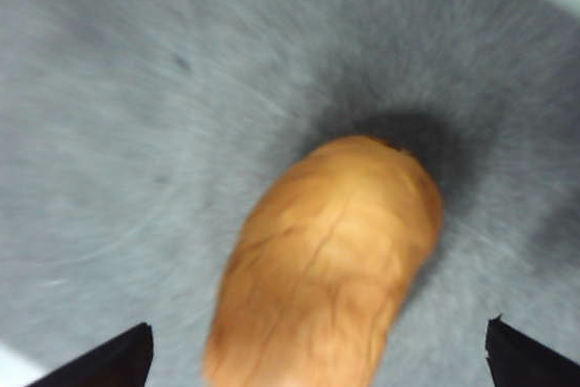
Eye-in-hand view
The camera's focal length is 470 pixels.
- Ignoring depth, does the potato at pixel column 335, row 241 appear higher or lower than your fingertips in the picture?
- Higher
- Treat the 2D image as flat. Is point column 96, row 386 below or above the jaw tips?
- Below
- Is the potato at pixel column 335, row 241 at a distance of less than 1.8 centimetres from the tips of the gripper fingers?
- No
